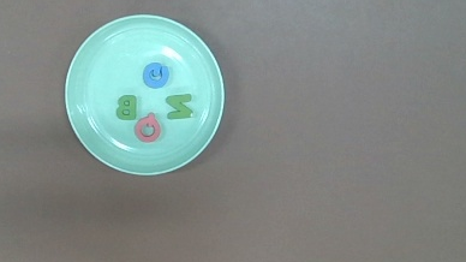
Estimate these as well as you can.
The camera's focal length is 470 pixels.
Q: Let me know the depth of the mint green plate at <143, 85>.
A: Approximately 59.7 cm
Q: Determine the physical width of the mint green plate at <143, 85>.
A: Approximately 19.8 cm
